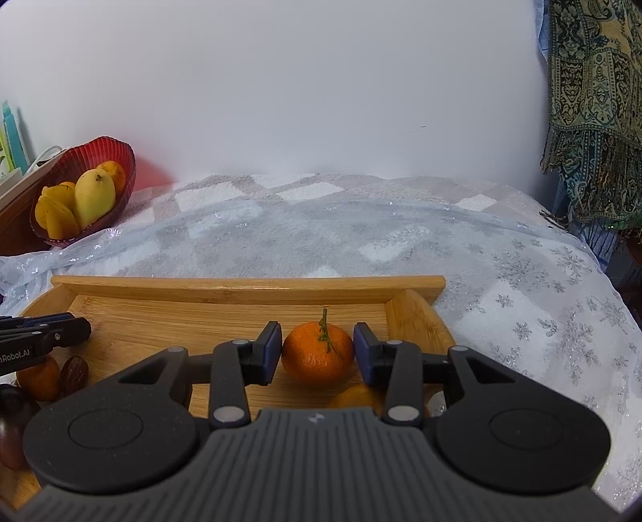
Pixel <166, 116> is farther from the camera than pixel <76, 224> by 11 centimeters.
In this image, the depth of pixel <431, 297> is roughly 20 centimeters.
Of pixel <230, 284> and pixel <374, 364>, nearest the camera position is pixel <374, 364>.
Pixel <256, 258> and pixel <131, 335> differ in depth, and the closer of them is pixel <131, 335>.
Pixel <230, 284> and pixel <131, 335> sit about 9 centimeters from each other.
